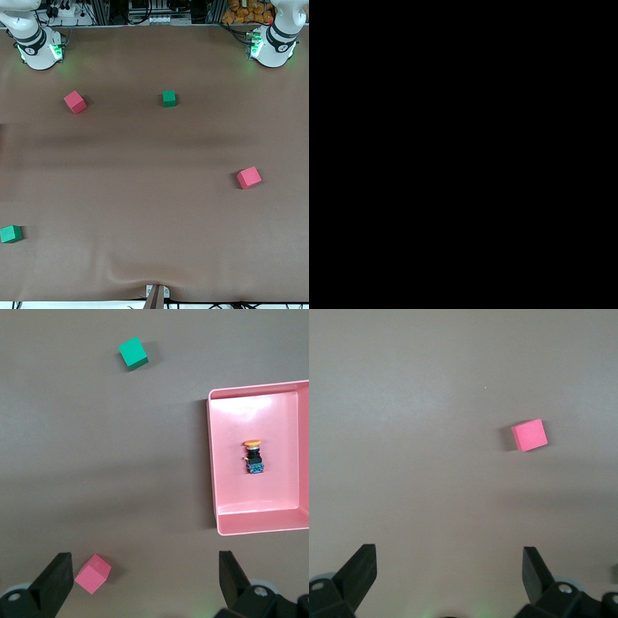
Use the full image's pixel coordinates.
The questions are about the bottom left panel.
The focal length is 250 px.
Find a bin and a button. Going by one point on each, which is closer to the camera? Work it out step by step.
Bin: at (213, 465), depth: about 54.1 cm
Button: at (253, 456), depth: about 59.8 cm
Depths: 54.1 < 59.8
Answer: bin
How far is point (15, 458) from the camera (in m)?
0.649
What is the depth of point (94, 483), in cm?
65.3
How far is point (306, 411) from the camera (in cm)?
57.3
